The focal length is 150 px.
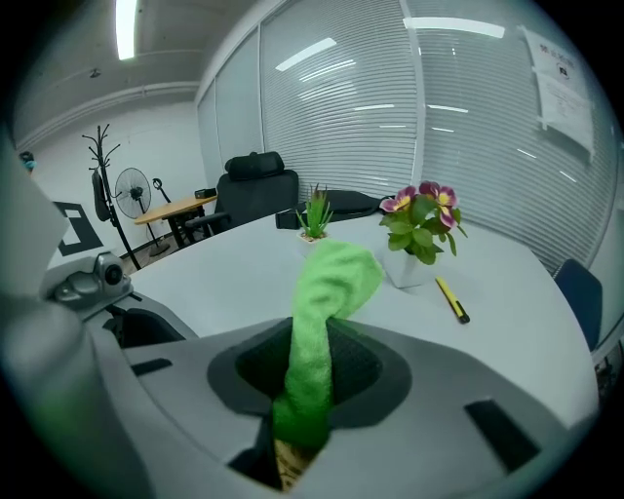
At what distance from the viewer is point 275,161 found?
0.85m

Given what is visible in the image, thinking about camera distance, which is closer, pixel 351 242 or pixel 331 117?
pixel 351 242

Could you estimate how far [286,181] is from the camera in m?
0.91

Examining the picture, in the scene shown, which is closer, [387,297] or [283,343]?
[283,343]

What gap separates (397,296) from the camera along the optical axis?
0.621 ft

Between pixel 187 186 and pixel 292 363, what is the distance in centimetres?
334.0

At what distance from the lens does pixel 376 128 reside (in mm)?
525

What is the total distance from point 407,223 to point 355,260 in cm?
9.6

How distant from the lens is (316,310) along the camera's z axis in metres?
0.10

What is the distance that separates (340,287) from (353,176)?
744 millimetres

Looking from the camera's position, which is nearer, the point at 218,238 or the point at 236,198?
the point at 218,238

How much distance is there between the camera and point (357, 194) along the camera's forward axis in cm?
59.3

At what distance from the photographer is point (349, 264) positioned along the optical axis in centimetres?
11.7

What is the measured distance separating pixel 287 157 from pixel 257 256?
915 millimetres

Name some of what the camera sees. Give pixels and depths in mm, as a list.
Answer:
- cloth [319,344]: 93 mm

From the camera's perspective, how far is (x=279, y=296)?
0.20 meters

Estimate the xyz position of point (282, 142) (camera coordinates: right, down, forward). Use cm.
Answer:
(-20.5, -74.5, 90.4)

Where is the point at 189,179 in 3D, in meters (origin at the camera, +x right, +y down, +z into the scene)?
(-2.282, -1.275, 2.148)
